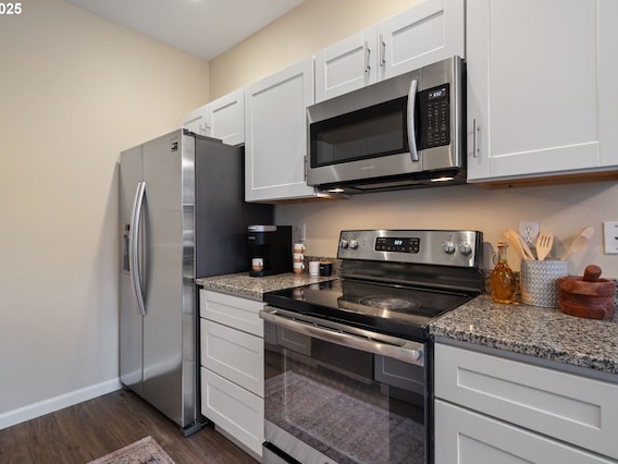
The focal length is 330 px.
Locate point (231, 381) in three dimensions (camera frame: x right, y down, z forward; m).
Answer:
(-0.41, 0.79, 1.75)

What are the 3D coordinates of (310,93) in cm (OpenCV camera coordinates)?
(1, -77, 181)

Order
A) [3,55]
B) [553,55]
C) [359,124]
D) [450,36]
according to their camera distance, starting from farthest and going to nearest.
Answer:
[3,55] > [359,124] > [450,36] > [553,55]

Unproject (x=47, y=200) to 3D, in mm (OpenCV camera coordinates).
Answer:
(-1743, -208, 2252)

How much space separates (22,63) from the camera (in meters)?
2.17

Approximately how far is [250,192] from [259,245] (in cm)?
36

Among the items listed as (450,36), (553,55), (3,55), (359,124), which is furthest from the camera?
(3,55)

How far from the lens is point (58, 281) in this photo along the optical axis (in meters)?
2.30

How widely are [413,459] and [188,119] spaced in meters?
2.73

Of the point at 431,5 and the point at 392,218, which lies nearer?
the point at 431,5

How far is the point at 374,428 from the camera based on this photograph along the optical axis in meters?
1.15

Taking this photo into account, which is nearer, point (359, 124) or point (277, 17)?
point (359, 124)

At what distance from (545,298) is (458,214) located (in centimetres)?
54

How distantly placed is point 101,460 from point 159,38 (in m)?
2.98

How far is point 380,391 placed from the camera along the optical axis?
1128 millimetres

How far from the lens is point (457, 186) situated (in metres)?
1.60

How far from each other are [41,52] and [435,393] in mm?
3012

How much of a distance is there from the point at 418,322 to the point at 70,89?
2.73 m

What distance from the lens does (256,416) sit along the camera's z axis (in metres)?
1.61

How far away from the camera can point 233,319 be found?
173cm

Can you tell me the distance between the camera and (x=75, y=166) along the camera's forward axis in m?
2.38

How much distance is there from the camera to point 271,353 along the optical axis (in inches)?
59.6
